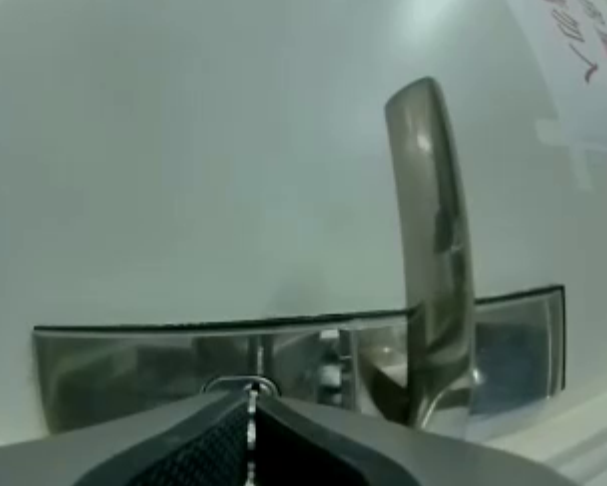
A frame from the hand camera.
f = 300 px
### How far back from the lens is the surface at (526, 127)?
18.9 centimeters

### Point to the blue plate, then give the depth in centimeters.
Not in frame

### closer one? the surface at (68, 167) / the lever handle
The lever handle

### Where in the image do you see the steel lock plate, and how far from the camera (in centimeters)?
(126, 369), 13.7 centimeters

